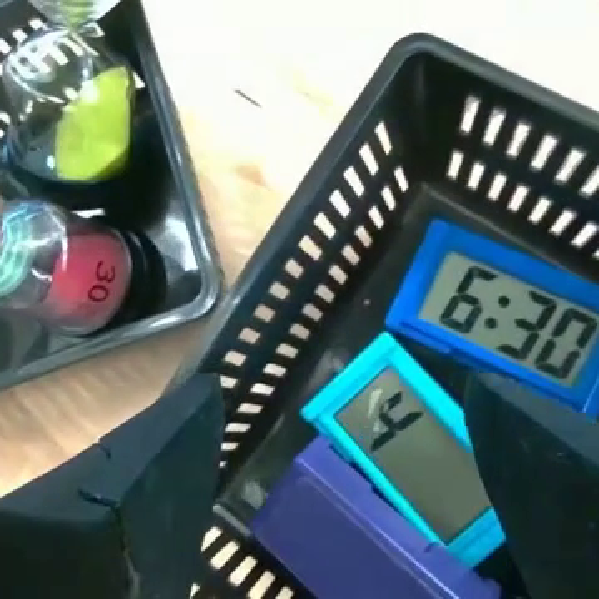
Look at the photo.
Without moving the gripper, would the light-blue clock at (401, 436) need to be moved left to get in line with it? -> Yes.
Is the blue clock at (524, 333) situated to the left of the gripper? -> No.
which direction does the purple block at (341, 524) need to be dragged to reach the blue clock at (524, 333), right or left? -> Right.
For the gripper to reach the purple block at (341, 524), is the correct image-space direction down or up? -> Down.
